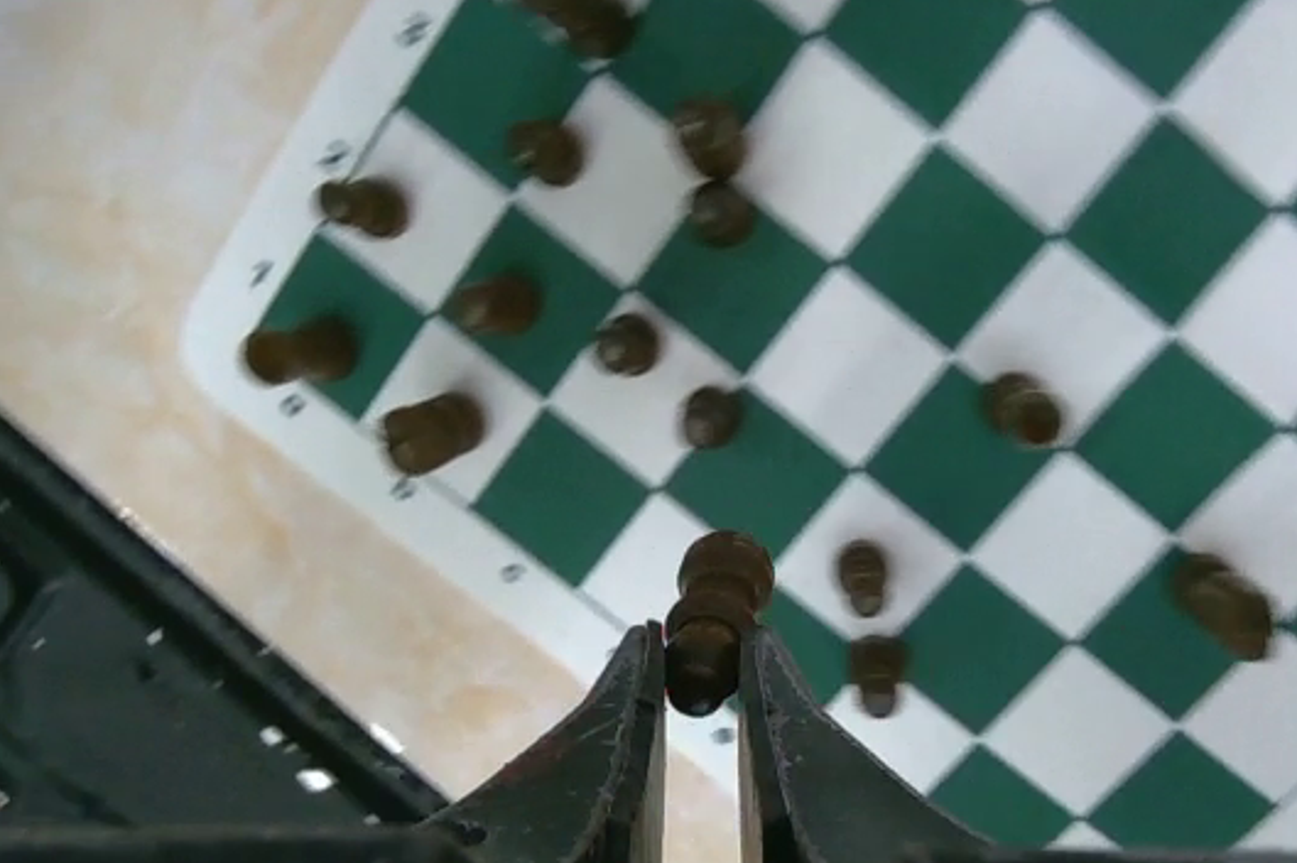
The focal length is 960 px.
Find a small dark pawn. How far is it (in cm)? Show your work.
Pixel: (545, 150)
Edge pixels: (546, 121), (546, 185)
Span in the image = 185 - 121 = 64 px
Real span ≈ 1.5 cm
Distance = focal length * real span / span in the image = 960 * 1.5 / 64 = 22.5 cm
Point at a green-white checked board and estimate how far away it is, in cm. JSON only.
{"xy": [1178, 170], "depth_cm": 22.4}
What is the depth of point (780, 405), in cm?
24.7
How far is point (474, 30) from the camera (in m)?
0.233
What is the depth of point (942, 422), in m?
0.244
